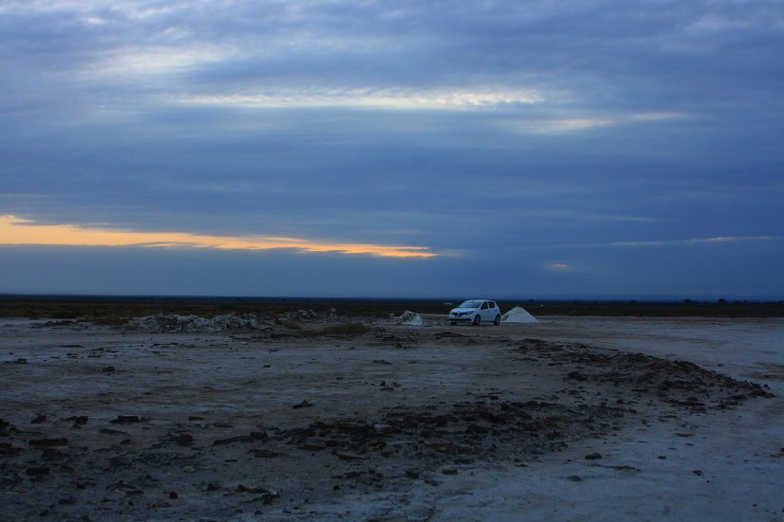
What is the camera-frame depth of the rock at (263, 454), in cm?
943.8
